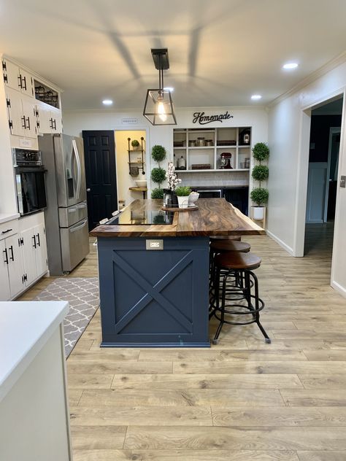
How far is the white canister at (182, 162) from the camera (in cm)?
748.0
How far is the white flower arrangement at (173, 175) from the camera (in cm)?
373.8
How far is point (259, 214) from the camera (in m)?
7.031
